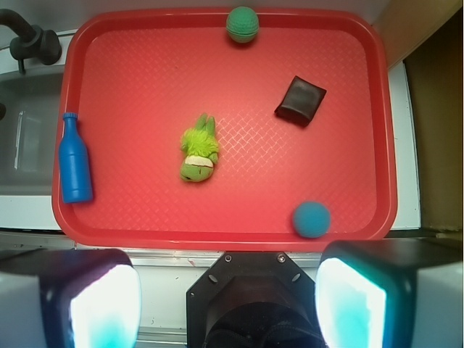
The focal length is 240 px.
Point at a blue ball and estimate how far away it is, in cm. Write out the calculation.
Position in the image: (312, 220)
Edges: (293, 220), (330, 220)
Apparent span = 330 - 293 = 37 px
Actual span ~ 3.8 cm
Depth = focal length * actual span / apparent span = 240 * 3.8 / 37 = 24.6 cm
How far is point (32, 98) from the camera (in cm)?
31.0
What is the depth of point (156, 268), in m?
0.282
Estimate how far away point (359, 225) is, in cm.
27.6
